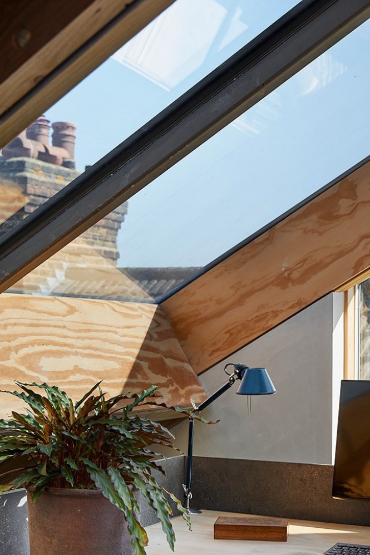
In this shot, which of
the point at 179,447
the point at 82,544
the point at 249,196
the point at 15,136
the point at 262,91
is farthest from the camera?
the point at 179,447

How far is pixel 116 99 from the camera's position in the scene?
1990 mm

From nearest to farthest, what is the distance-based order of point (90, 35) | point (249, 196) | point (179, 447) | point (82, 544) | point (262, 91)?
point (90, 35)
point (82, 544)
point (262, 91)
point (249, 196)
point (179, 447)

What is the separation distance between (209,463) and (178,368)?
1.36ft

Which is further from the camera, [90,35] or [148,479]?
[148,479]

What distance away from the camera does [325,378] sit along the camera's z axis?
3.41 m

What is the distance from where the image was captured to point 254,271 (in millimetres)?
2813

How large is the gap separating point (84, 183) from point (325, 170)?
34.2 inches

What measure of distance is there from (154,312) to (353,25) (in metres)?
1.29

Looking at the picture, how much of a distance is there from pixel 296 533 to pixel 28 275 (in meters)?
1.20

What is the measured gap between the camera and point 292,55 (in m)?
2.13

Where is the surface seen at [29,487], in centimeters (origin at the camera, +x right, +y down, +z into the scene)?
(-37, 50, 179)

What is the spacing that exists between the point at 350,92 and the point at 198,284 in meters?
0.92

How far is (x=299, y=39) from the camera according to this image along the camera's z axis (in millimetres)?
2130

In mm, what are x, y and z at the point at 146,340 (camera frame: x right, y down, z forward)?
(-144, 237, 2844)

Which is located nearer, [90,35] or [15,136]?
[90,35]

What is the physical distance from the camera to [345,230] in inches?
106

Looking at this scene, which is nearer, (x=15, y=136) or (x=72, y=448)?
(x=15, y=136)

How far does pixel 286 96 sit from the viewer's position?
7.63 feet

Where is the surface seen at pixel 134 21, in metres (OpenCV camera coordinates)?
(-0.08, -0.41, 1.26)

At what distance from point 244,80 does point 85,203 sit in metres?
0.56

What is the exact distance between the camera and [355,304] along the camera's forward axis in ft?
11.5

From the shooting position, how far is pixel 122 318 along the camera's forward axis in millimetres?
2721
